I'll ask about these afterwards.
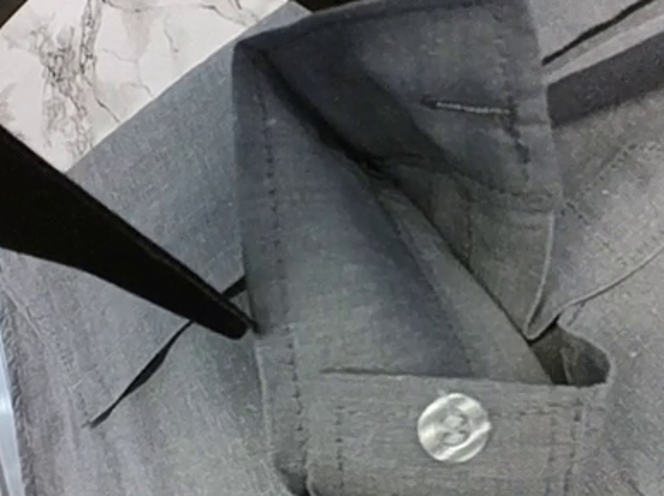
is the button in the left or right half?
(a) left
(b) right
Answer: (b)
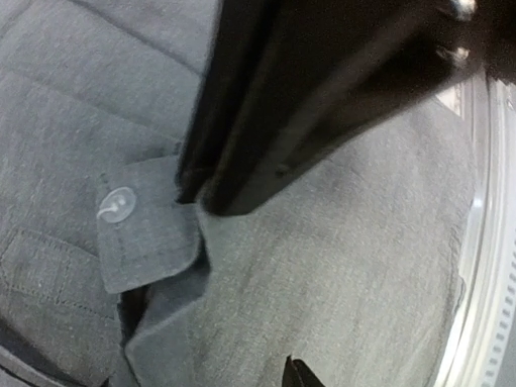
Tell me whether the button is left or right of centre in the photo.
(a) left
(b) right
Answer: (a)
